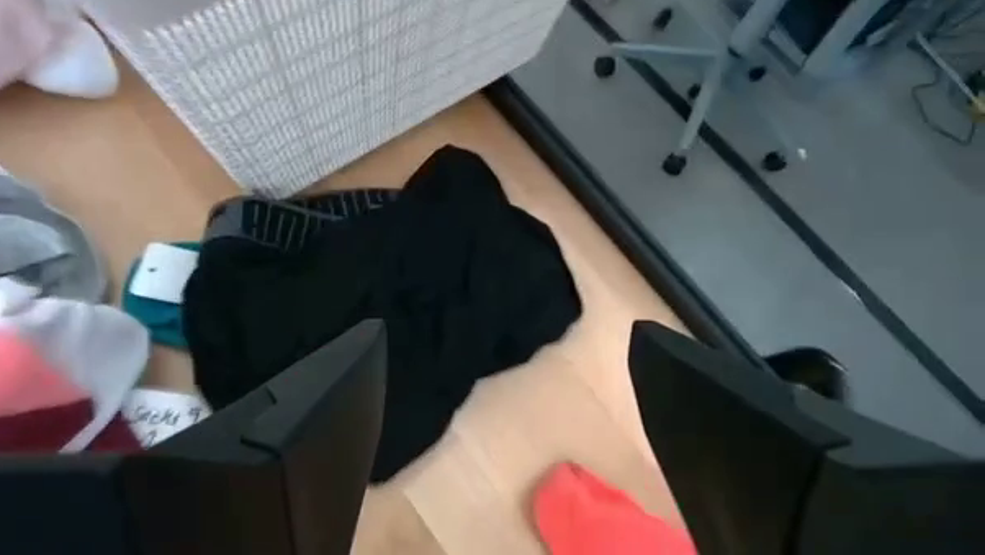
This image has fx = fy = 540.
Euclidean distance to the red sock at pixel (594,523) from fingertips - 25.6 centimetres
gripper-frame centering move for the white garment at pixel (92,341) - 18.9 centimetres to the left and 7.0 centimetres down
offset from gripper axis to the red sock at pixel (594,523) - 6.9 centimetres to the right and 20.0 centimetres down
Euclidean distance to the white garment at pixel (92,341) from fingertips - 24.0 centimetres
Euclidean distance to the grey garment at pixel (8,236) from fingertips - 32.1 centimetres
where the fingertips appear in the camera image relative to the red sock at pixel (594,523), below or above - above
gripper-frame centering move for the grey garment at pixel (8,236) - 26.1 centimetres to the left and 3.4 centimetres down
